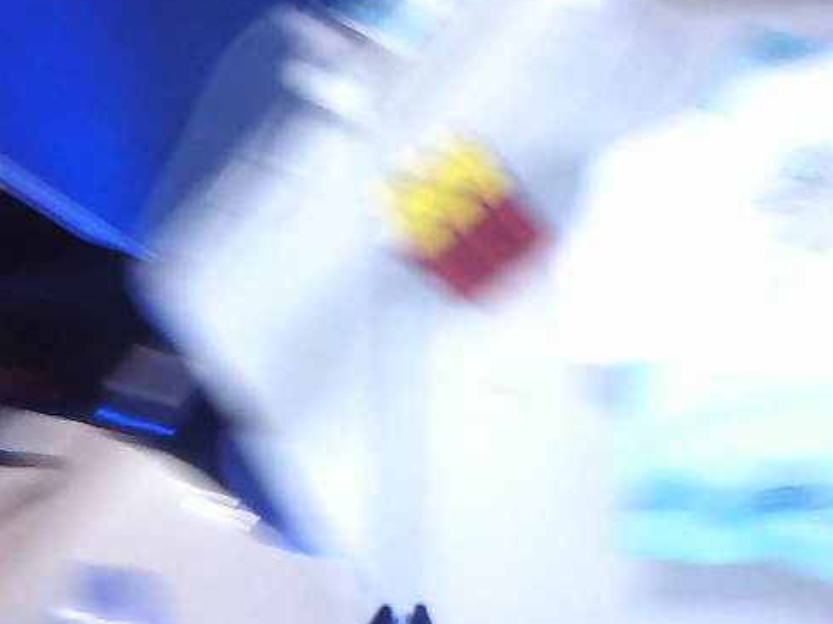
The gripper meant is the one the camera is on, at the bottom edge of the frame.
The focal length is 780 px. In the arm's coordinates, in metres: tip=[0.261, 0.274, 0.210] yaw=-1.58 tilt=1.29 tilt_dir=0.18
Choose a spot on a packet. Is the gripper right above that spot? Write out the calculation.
Packet: pixel (806, 491)
Going straight down, the gripper lands: below the image
Offset right in the image ≈ 0.025 m
Offset up in the image ≈ 0.068 m
Image right, in the arm's axes = (cos(yaw), sin(yaw)) = (cos(-1.58), sin(-1.58)) = (-0.009, -1.000)
Image up, in the arm's axes = (-sin(yaw), cos(yaw)) = (1.000, -0.009)
Move = offset right · image right + offset up · image up = 0.025 · (-0.009, -1.000) + 0.068 · (1.000, -0.009) = (0.068, -0.026) m
Goal = tip + move = (0.261, 0.274) + (0.068, -0.026) = (0.329, 0.248) m
Distance to move = √(0.068² + (-0.026)²) = 0.073 m
Lined up (within 0.02 m)? 0.073 ≥ 0.02, so no
